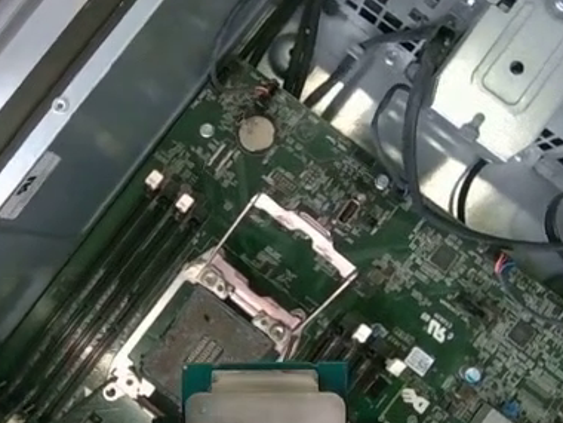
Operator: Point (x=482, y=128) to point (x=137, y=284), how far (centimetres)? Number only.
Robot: 19.0
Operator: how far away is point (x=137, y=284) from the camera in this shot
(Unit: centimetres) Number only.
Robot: 31.7
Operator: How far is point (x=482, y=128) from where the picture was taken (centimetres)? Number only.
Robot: 25.2
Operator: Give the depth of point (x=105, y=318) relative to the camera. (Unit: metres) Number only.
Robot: 0.313
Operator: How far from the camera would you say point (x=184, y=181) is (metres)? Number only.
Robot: 0.324
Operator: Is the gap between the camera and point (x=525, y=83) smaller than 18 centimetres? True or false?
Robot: False.
